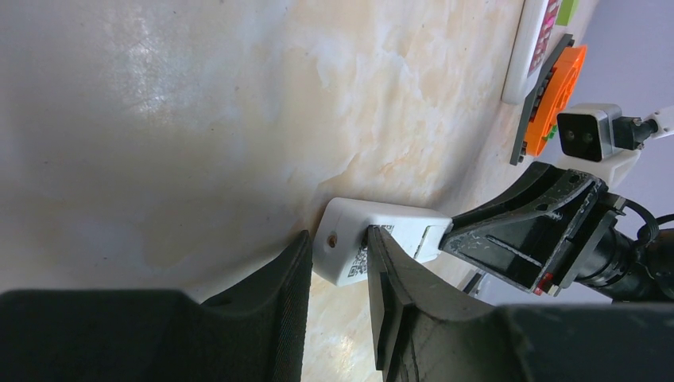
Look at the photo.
Input: Compute the depth of the point at (225, 18) in camera coordinates. (in centimeters)
Output: approx. 8.6 cm
Input: Please tell me the depth of the point at (294, 91) as seen from the camera. (in centimeters)
Output: approx. 11.4 cm
Input: Give an estimate of the distance between the point at (397, 220) and the point at (294, 91). (in centimeters)
Output: approx. 8.7 cm
Input: how far away is the point at (248, 64) from the camera in this shot
(in centimeters)
Output: approx. 9.6 cm
Input: Give the depth of the point at (397, 220) relative to the camera. (in centimeters)
Output: approx. 17.2 cm
Input: Distance of the point at (114, 269) from the lens in centimeters?
Output: approx. 8.8 cm
Input: How distant is the point at (114, 269) from the point at (168, 236) in centimeters?
Output: approx. 1.5 cm
Input: Please tell me the depth of the point at (183, 124) as seen from the camera. (in centimeters)
Output: approx. 8.8 cm
